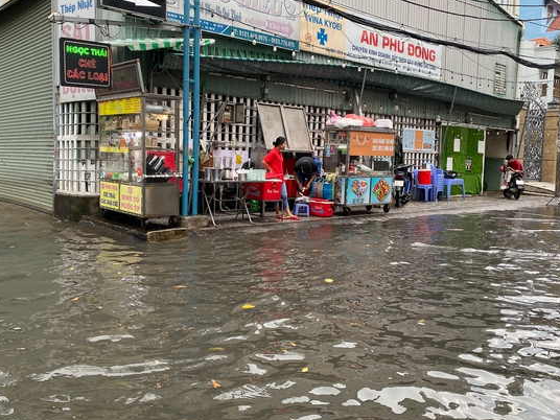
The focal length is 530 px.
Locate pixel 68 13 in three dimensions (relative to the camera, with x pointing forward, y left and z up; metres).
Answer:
(10.92, 4.50, 4.19)

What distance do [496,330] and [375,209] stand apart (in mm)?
9756

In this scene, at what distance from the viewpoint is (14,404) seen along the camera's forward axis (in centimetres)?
314

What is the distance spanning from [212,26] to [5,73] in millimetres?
6574

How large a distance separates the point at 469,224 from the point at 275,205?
14.4 feet

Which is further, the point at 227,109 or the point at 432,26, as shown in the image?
the point at 432,26

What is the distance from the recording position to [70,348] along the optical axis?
404 centimetres

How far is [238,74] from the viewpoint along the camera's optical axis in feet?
39.7

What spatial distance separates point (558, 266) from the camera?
7535 millimetres

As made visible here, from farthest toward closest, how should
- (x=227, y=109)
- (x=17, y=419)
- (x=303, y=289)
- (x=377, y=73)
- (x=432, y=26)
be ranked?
(x=432, y=26), (x=377, y=73), (x=227, y=109), (x=303, y=289), (x=17, y=419)

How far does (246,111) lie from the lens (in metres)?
12.6

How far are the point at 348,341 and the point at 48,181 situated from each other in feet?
33.0

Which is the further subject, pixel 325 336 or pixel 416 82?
pixel 416 82

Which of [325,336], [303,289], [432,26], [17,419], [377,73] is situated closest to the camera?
[17,419]

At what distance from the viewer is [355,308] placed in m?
5.28

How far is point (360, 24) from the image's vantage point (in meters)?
15.2

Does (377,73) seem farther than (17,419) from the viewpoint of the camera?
Yes

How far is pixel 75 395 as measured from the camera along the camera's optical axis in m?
3.30

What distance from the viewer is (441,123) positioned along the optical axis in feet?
63.4

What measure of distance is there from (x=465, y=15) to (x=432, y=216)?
32.3 feet

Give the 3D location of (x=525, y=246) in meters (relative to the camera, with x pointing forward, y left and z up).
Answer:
(9.22, -4.18, -0.61)

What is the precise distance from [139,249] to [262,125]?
5.46 m

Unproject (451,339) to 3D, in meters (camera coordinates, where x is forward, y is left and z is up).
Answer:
(4.50, -1.43, -1.08)
